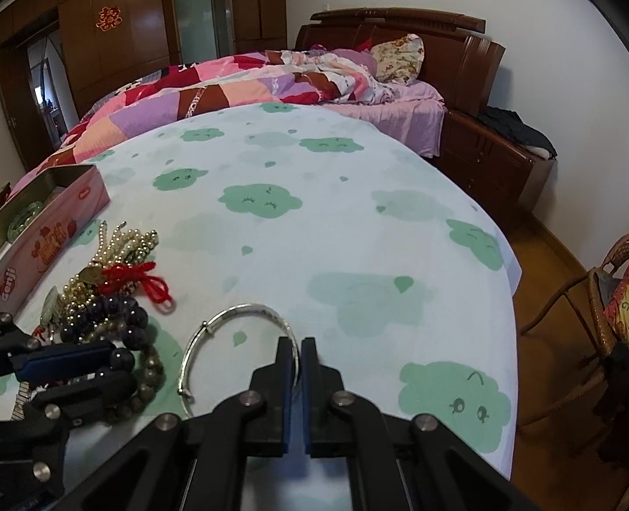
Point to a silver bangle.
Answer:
[196,343]

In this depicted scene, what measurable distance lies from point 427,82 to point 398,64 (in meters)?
0.200

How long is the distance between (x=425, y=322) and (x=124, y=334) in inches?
6.27

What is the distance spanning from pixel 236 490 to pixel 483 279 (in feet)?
0.561

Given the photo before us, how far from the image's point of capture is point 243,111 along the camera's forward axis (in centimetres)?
38.3

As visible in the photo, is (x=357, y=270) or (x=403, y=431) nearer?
(x=403, y=431)

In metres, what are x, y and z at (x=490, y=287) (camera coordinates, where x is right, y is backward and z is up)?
(0.114, -0.146, -0.018)

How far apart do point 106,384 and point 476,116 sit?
1570 mm

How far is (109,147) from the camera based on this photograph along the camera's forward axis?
2.078 feet

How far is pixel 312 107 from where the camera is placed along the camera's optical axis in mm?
388

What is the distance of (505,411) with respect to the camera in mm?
91

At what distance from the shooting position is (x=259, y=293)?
150 millimetres

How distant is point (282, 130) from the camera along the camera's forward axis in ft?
1.052

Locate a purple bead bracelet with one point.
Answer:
[126, 312]

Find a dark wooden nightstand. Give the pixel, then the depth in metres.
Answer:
[491,166], 1.015 metres

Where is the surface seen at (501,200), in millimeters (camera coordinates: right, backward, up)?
(878, -1023, 276)

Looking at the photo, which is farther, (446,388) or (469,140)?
(469,140)

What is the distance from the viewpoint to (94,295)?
0.442 feet

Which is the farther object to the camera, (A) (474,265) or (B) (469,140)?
(B) (469,140)

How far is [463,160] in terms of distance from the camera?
1159 mm

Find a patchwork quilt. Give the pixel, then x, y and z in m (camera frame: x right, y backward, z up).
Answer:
(258, 78), at (-0.210, -0.914, 0.730)

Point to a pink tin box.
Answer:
(60, 237)

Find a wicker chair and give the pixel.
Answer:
(598, 322)
